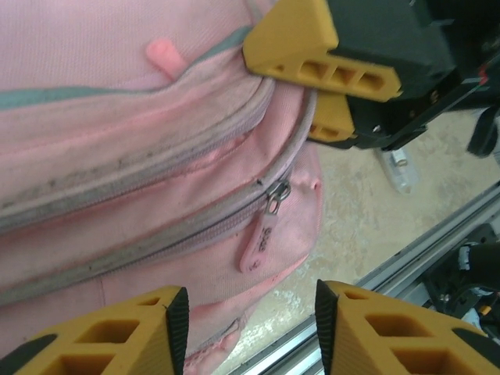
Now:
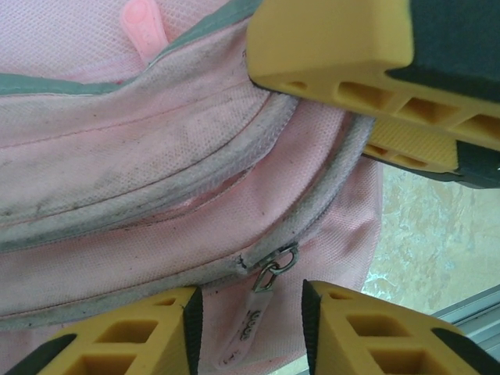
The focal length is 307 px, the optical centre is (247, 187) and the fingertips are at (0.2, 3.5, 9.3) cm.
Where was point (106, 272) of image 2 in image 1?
[159, 210]
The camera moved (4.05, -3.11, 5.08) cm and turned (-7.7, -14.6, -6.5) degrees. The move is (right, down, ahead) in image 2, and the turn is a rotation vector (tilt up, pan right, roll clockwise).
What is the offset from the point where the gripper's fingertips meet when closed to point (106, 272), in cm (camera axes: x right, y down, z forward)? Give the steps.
Match in image 1: (159, 210)
Lens distortion: small
Without the rotation = (159, 210) rotated by (7.7, 14.6, 6.5) degrees = (240, 163)
Disparity in x = 240 - 106 = 134 px
Pixels from centre = 240 - 247 = -7 px
Depth = (focal length * move right - pixels from centre * move ahead) / disparity = (307 * 4.05 - (-7) * 5.08) / 134 = (1243.35 - (-35.56)) / 134 = 1278.91 / 134 = 9.5 cm
Right of the camera = (x - centre x) * depth / focal length = (106 - 247) * 9.5 / 307 = -4.4 cm
Down from the camera = (y - centre y) * depth / focal length = (272 - 187) * 9.5 / 307 = 2.6 cm
From the fingertips = (right, down, depth) - fingertips = (-4.4, 2.6, 9.5) - (0.2, 3.5, 9.3) = (-4.6, -0.9, 0.2) cm
Between the fingers? maybe
